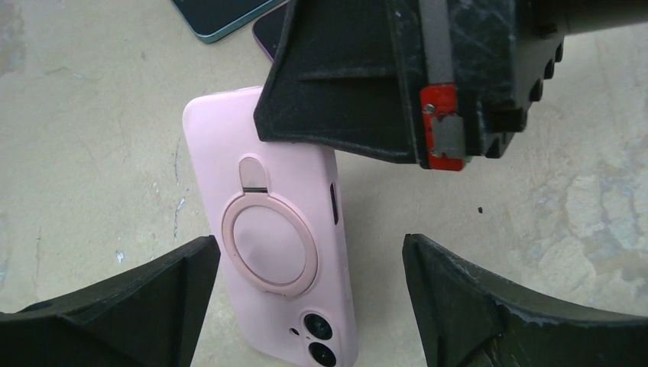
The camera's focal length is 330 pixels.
The left-right offset of the phone located at (x=215, y=17) with respect to the end effector is 0.081 m to the left.
The lateral move that lines the hand up with the pink case located at (x=284, y=264) is 0.014 m to the left.
For the fingertips to be even with the phone located at (x=215, y=17), the arm must advance 0.187 m.
